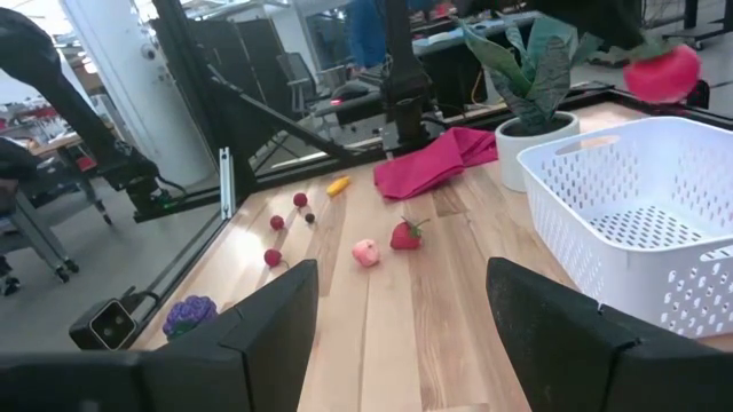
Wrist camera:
Q1. Tell me whether pixel [212, 141] is closer to the camera than pixel [384, 330]. Write 1 for yes and 0 for no.
A1. 0

Q2. Which is farther out, pixel [629, 335] or pixel [632, 128]?
A2. Pixel [632, 128]

Q3. In this picture, how far from the camera is pixel [460, 172]? (in millimetres)
A3. Approx. 548mm

Q4. Of pixel [29, 243] and pixel [179, 371], which one is farther from the camera?
A4. Pixel [29, 243]

Q5. Pixel [629, 335] from pixel [29, 243], distance? (in millimetres)
A5. Approx. 3988mm

